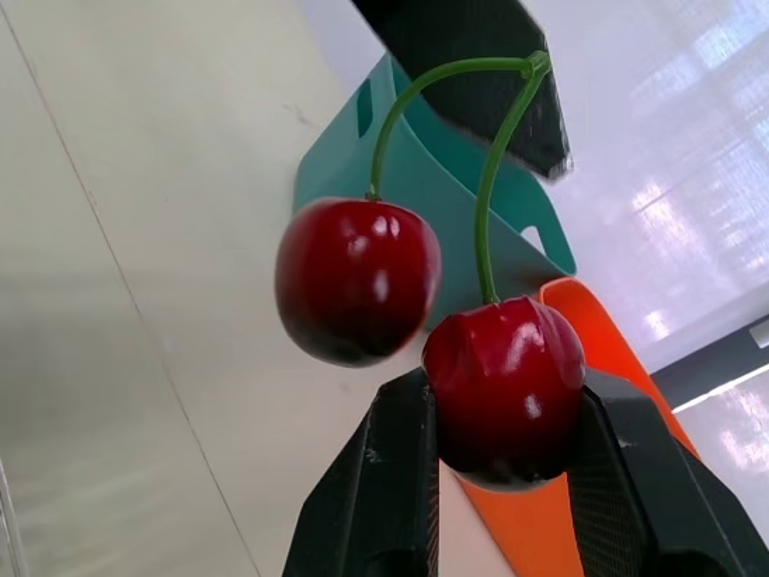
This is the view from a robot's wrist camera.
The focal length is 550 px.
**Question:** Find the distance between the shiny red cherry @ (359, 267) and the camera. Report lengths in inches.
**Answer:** 3.5 inches.

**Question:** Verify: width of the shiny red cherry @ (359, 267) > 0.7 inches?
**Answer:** Yes.

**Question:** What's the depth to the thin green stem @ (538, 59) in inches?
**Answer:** 3.6 inches.

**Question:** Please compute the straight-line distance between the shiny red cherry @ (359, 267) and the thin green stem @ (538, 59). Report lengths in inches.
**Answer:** 1.8 inches.

